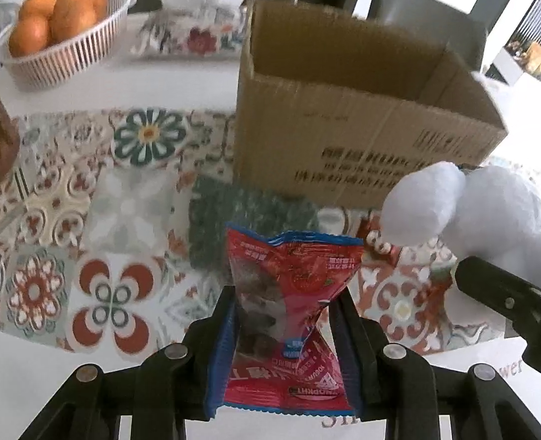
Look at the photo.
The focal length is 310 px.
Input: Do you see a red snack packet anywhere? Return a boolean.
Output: true
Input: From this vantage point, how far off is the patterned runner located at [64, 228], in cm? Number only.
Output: 26.6
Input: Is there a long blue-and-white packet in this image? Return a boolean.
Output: false
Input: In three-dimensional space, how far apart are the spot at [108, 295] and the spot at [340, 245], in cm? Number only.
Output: 23.1
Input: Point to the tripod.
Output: not in frame
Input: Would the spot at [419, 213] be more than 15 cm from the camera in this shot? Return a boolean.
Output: false
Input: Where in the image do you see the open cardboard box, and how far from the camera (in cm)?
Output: [353, 113], 19.6 cm
